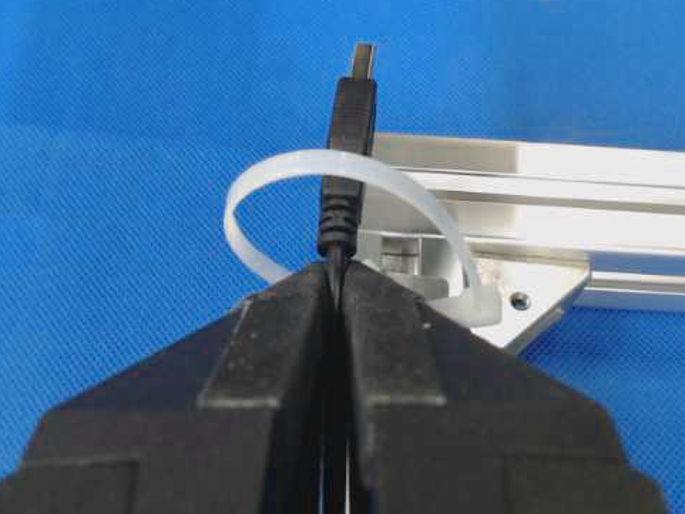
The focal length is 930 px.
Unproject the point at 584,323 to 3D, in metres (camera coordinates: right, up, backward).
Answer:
(0.059, -0.016, -0.226)

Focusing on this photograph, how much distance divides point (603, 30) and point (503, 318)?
119mm

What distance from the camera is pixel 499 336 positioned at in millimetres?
196

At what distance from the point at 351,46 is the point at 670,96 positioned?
0.301ft

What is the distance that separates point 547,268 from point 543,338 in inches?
1.00

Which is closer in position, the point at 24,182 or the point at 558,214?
the point at 558,214

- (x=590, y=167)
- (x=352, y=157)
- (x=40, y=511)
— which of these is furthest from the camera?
(x=590, y=167)

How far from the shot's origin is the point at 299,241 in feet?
0.772

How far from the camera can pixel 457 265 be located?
19.6 cm

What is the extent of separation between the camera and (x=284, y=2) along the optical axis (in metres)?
0.277

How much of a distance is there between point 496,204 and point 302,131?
68 millimetres

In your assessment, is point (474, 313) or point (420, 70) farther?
point (420, 70)

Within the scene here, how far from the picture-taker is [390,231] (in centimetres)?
20.3

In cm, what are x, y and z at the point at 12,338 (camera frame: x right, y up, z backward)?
(-7.9, -1.9, -22.1)

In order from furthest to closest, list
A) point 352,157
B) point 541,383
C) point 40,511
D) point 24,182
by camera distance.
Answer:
point 24,182
point 352,157
point 541,383
point 40,511

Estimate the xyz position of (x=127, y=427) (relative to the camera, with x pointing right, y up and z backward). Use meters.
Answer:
(-0.019, -0.015, -0.083)

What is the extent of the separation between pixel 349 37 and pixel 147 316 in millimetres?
104

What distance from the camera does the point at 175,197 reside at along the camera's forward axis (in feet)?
0.793

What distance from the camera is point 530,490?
0.075 m

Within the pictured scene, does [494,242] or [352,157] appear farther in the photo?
[494,242]

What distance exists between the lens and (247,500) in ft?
0.241

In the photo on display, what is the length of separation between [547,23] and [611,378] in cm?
11.3

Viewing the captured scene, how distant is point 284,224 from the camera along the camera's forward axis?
0.780ft
